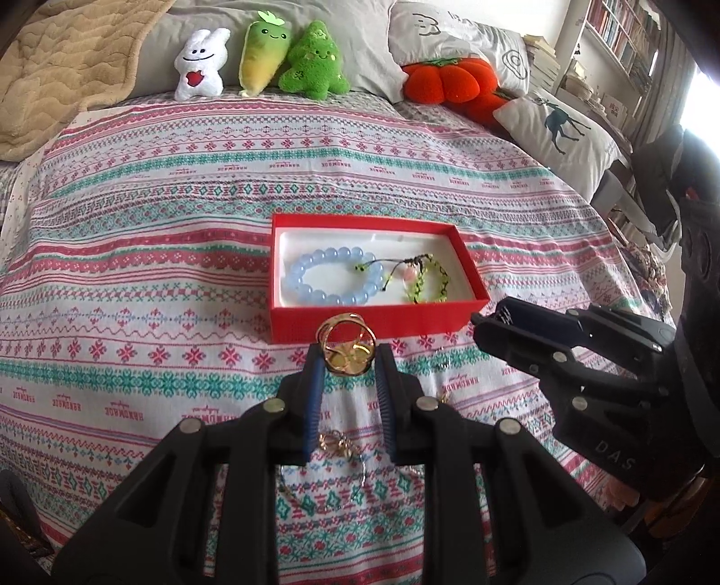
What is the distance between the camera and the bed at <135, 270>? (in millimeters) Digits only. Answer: 197
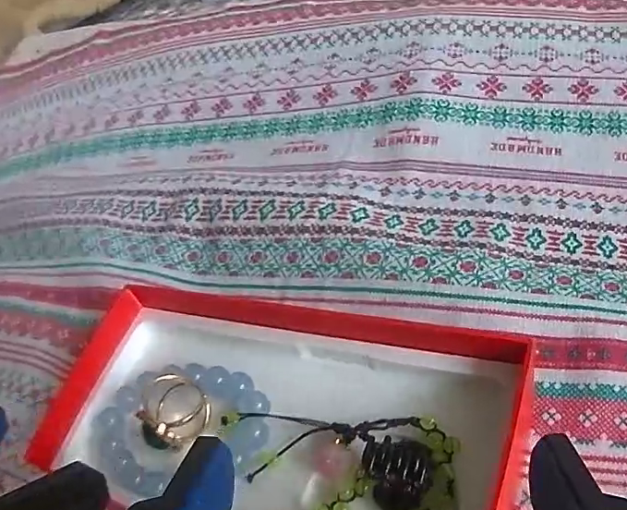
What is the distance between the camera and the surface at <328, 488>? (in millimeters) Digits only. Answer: 177
